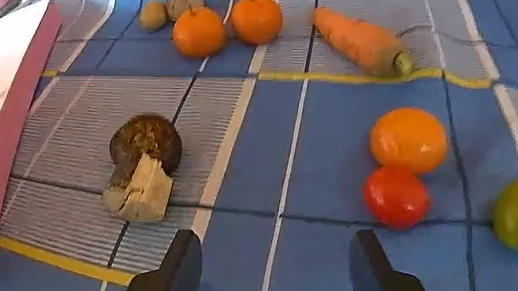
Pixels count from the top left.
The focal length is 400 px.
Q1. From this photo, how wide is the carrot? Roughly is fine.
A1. roughly 28 millimeters

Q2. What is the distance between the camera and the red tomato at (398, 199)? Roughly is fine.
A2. roughly 167 millimeters

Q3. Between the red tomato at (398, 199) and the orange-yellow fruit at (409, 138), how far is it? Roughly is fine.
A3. roughly 32 millimeters

